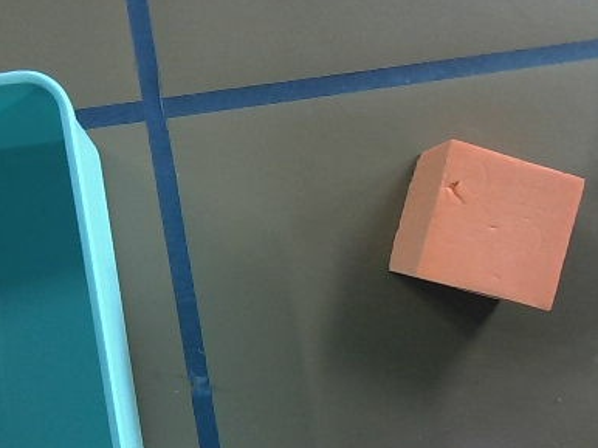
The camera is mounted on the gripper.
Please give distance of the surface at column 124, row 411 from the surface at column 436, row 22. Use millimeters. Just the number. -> 236
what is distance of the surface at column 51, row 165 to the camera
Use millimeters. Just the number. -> 341
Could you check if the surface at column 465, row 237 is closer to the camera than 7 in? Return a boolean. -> false
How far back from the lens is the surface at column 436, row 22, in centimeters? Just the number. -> 36.2
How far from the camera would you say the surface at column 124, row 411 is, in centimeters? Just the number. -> 28.0
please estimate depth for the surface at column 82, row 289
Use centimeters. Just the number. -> 34.3
